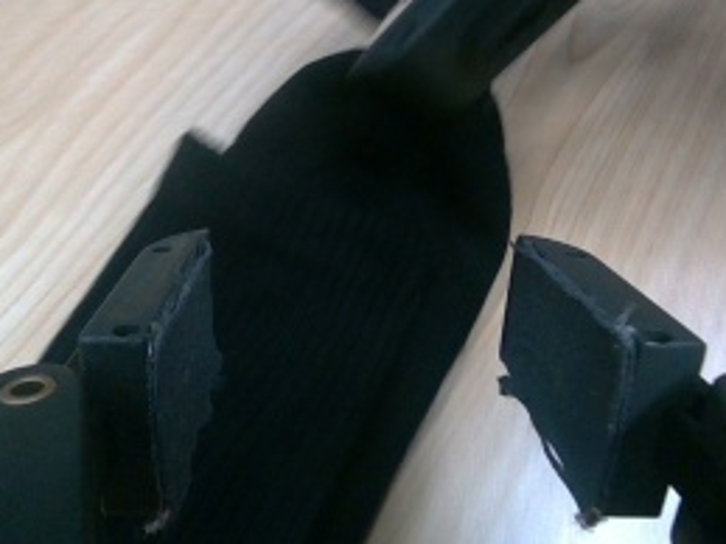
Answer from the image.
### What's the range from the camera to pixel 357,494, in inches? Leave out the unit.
5.0

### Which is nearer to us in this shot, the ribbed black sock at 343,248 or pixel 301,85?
ribbed black sock at 343,248

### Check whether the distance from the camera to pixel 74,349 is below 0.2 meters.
yes

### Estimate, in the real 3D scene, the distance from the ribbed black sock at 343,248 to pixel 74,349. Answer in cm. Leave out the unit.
7.1

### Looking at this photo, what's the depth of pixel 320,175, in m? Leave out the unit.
0.166

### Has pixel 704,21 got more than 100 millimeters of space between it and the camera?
yes

